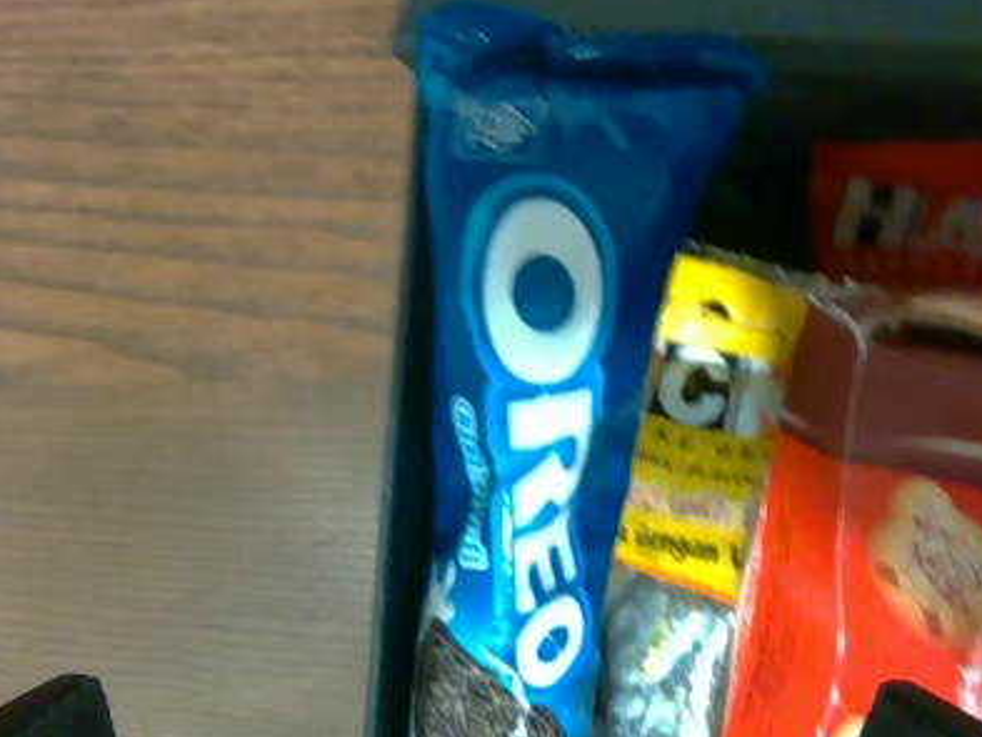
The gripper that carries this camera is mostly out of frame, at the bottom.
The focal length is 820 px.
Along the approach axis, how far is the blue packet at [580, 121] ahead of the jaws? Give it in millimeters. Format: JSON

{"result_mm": 68}

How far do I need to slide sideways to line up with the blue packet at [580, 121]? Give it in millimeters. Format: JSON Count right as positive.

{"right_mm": 17}

